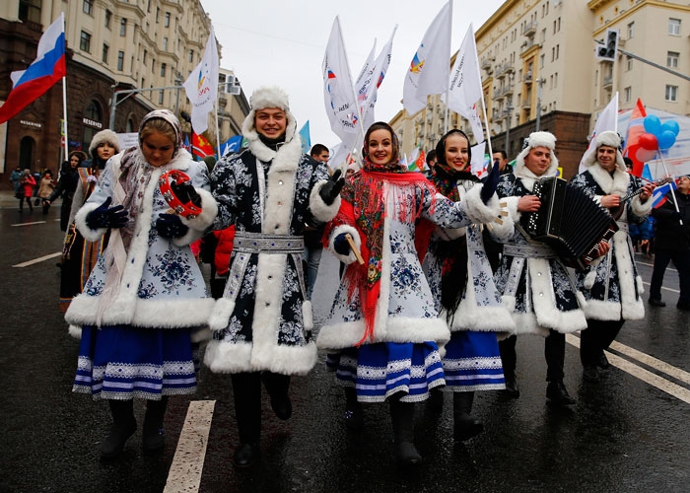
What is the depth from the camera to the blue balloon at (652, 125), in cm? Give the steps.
Edge pixels: (653, 114), (653, 135)
Physical span parallel to the image plane ≈ 26.7 cm
Span in pixels = 135 - 114 = 21 px
Focal length ≈ 590 px
Depth = focal length · physical span / span in pixels = 590 · 26.7 / 21 = 750.1 cm
